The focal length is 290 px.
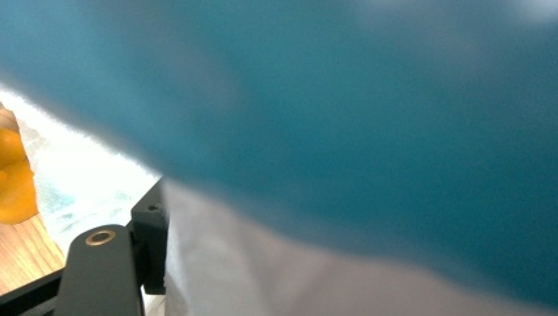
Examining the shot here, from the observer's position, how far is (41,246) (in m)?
0.17

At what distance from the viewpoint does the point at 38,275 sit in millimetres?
159

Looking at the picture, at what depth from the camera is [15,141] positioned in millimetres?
202

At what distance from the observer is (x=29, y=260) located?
6.51 inches

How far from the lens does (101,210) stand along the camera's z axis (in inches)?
5.82

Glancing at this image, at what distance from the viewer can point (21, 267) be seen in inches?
6.44

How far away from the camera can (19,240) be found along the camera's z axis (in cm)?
17.3

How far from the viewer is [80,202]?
0.15 m

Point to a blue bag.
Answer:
(362, 99)
